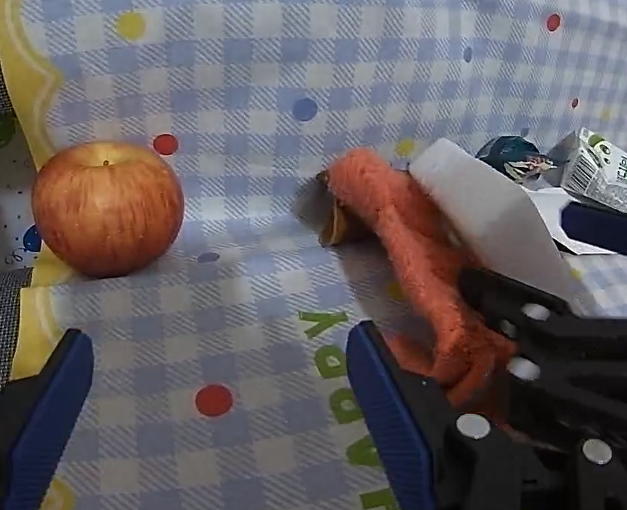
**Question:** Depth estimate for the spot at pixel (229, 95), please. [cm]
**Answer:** 24.5 cm

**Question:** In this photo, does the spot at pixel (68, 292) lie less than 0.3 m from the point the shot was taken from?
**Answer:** Yes

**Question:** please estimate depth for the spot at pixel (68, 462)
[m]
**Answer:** 0.153 m

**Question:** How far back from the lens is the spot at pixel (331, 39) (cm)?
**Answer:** 23.8 cm

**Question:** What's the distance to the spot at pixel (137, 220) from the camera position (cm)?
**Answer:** 21.5 cm

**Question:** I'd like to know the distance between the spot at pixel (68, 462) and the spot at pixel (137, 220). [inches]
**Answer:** 4.7 in

